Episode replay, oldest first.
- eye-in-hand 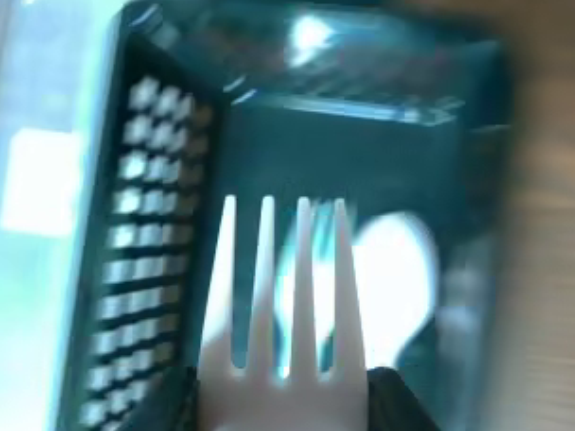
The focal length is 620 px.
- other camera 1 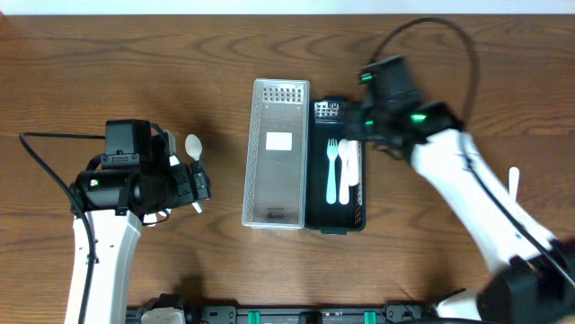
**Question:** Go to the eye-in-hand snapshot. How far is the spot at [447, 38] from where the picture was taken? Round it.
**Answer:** That's 17cm.

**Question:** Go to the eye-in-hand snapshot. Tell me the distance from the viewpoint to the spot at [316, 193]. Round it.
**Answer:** 26cm.

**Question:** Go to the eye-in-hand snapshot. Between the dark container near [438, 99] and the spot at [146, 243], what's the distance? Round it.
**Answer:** The distance is about 12cm.

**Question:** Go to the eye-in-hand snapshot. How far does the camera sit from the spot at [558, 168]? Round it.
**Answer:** Estimated at 24cm.

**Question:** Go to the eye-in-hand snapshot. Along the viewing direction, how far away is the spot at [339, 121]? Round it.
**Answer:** Close to 26cm.

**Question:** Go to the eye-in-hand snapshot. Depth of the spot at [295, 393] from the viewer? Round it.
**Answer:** Around 10cm.

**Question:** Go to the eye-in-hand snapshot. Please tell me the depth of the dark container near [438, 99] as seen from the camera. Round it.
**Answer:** 23cm.

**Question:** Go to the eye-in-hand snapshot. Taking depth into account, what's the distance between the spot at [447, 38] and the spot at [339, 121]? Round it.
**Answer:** roughly 9cm

